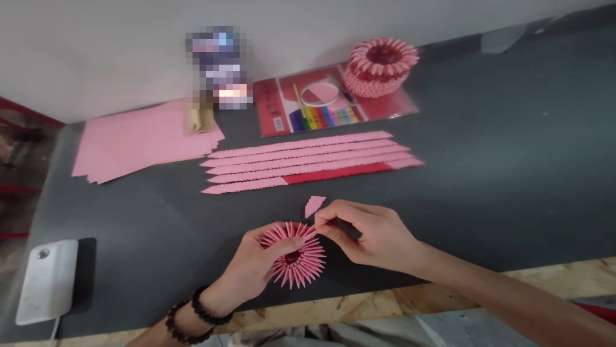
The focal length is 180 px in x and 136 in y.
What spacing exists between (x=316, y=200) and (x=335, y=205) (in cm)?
10.2

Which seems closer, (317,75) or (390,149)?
(390,149)

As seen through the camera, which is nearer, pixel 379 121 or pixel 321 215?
pixel 321 215

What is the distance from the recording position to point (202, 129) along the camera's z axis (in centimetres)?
36.0

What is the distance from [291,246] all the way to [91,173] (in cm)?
46.9

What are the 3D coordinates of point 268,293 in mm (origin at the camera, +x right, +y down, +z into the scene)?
(-57, 231, 250)

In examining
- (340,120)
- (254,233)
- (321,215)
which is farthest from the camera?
(340,120)

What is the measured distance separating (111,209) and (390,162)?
54.3cm

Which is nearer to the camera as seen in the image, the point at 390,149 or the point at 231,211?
the point at 231,211

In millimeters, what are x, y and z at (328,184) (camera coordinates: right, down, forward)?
(33, 26, 326)

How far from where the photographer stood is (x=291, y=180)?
1.065 feet

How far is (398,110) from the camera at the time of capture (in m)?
0.40

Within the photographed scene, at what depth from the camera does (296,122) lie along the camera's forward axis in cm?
38.1

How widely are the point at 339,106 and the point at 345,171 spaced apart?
0.608 feet

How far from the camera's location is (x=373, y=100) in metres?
0.41

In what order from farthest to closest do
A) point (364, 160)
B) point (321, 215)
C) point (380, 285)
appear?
point (364, 160), point (380, 285), point (321, 215)

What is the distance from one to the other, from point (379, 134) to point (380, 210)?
227 mm

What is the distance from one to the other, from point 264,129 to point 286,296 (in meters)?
0.38

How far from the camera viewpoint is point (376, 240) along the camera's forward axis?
19.8 cm

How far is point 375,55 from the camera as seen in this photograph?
0.40 meters

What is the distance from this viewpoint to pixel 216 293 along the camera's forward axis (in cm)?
19.4

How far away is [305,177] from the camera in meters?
0.33

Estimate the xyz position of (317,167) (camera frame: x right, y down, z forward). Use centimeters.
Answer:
(1.5, -1.3, 33.7)
